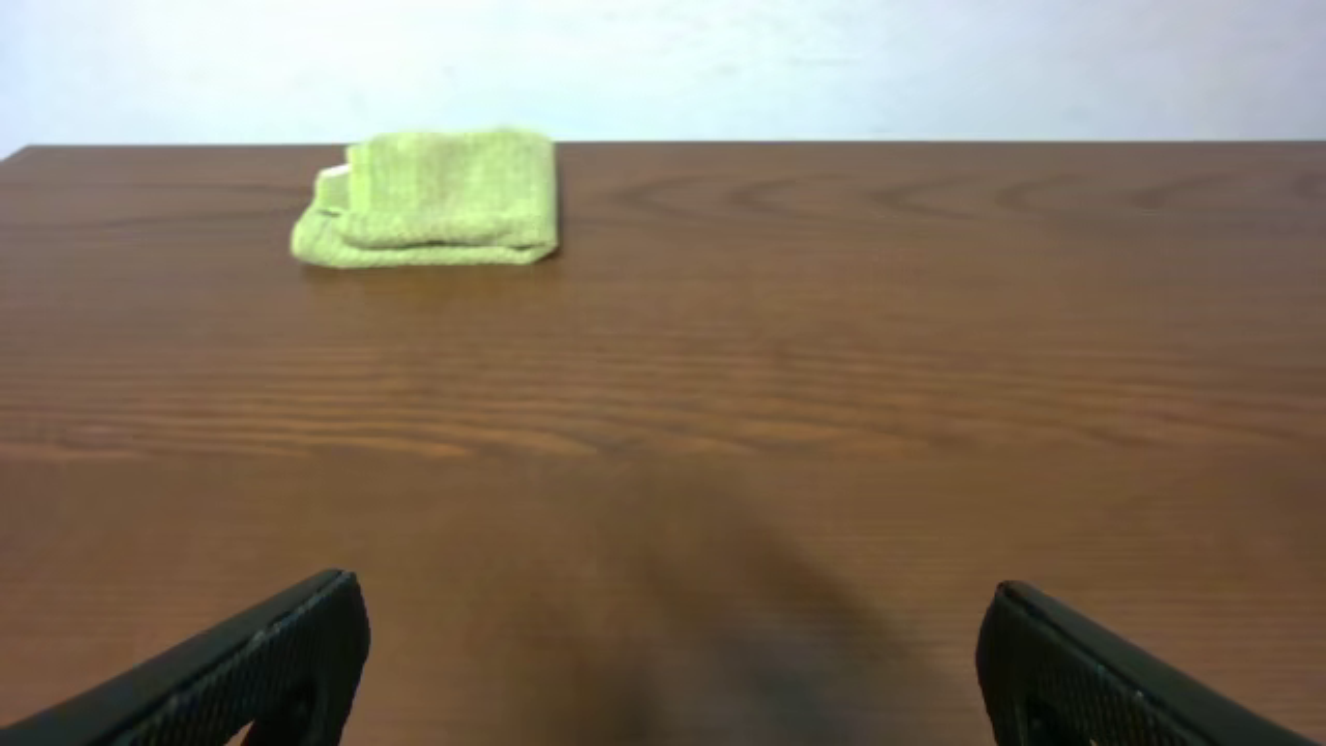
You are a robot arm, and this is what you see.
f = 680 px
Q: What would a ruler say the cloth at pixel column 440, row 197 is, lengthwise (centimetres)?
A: 16.1 cm
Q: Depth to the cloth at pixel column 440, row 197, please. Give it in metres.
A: 0.449 m
